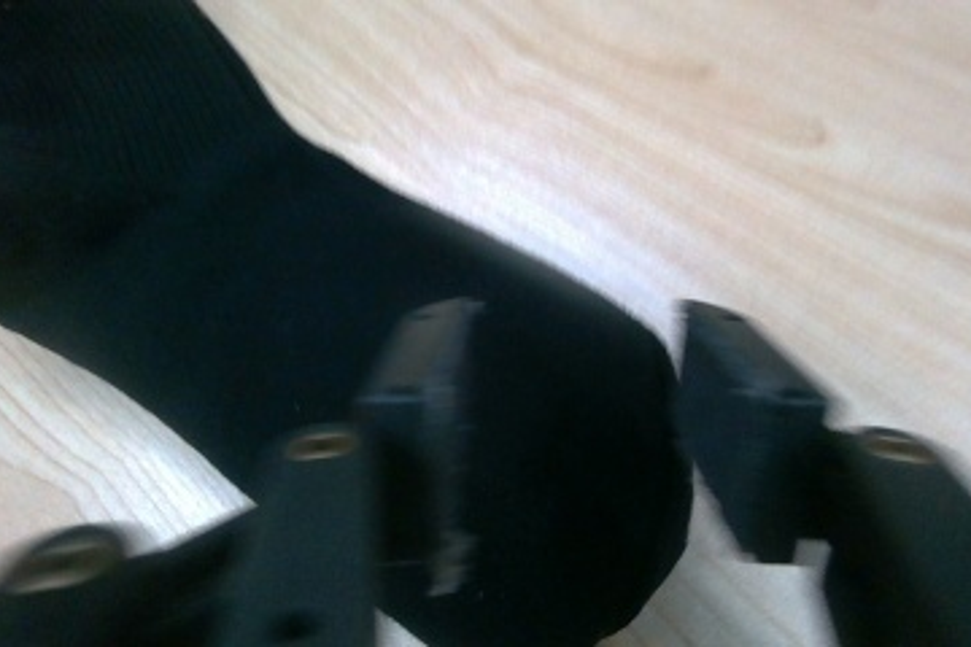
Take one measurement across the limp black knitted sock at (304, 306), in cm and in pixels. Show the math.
True size ≈ 8.5 cm
Endpoints: (198, 449), (390, 193)
Apparent size = sqrt((390 - 198)^2 + (449 - 193)^2) = 320 px
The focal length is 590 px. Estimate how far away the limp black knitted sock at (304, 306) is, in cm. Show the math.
Distance = focal length * true size / apparent size = 590 * 8.5 / 320 = 15.7 cm
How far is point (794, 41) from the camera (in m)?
0.196
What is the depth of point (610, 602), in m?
0.100
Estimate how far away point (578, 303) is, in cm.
14.2
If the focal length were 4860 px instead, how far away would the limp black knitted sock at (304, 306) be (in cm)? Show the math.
Distance = focal length * true size / apparent size = 4860 * 8.5 / 320 = 129.1 cm
